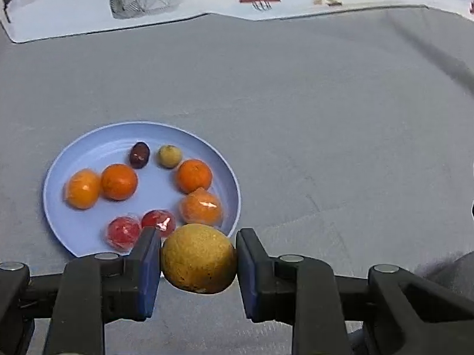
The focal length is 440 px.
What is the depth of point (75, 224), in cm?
41.0
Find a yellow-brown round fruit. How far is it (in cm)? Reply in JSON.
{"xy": [199, 258], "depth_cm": 12.3}
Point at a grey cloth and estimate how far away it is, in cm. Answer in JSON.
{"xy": [352, 126], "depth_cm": 57.2}
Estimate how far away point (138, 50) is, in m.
0.64
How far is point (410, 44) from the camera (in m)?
0.74
